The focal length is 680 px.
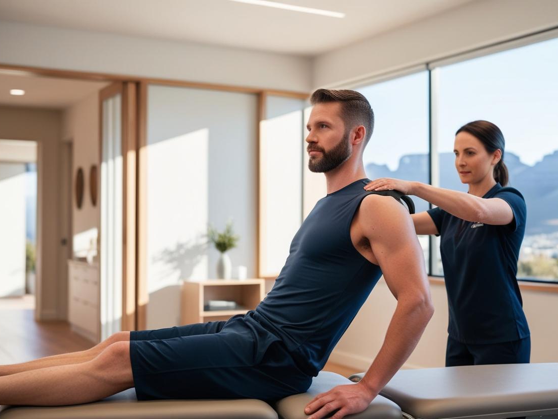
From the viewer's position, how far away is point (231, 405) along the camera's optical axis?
1.54m

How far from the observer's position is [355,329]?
5.09 m

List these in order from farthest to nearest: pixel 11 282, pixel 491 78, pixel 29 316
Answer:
1. pixel 11 282
2. pixel 29 316
3. pixel 491 78

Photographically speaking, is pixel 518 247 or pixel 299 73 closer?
pixel 518 247

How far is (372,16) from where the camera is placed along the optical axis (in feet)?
14.5

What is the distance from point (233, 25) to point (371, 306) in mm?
2226

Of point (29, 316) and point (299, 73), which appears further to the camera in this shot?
point (29, 316)

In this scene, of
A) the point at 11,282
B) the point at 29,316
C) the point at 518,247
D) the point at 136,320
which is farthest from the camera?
the point at 11,282

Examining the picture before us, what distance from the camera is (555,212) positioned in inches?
149

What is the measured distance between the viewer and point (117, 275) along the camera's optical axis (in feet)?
16.3

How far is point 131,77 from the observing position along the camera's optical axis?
4.92m

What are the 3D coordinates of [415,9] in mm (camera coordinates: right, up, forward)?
(858, 1256, 4234)

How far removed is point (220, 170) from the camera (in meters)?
5.29

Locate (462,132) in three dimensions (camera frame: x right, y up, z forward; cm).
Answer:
(62, 26, 227)

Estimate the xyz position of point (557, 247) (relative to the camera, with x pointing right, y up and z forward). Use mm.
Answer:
(1557, -213, 3741)

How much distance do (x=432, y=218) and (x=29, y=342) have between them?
4.65 meters

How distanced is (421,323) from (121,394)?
75 cm

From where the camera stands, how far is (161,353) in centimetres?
161

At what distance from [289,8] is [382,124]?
1.24 metres

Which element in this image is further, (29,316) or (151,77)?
(29,316)

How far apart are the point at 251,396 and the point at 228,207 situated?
3.70 meters

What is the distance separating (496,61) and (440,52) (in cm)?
39

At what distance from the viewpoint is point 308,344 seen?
1.68 metres
